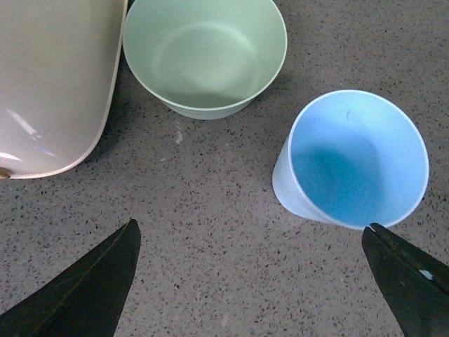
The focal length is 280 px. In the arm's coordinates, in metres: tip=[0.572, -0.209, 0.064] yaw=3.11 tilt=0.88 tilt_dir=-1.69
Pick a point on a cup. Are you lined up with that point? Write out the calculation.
Cup: at (351, 168)
Where the gripper would land if lowered straight down: (216, 253)
Gap right in the image ≈ 0.095 m
Gap up in the image ≈ 0.060 m
Image right, in the arm's axes = (cos(yaw), sin(yaw)) = (cos(3.11), sin(3.11)) = (-1.000, 0.032)
Image up, in the arm's axes = (-sin(yaw), cos(yaw)) = (-0.032, -1.000)
Move = gap right × image right + gap up × image up = 0.095 × (-1.000, 0.032) + 0.060 × (-0.032, -1.000) = (-0.097, -0.057) m
New position = tip + move = (0.572, -0.209) + (-0.097, -0.057) = (0.475, -0.266) m
Length of the move = √((-0.097)² + (-0.057)²) = 0.113 m
Lined up (within 0.02 m)? 0.113 ≥ 0.02, so no
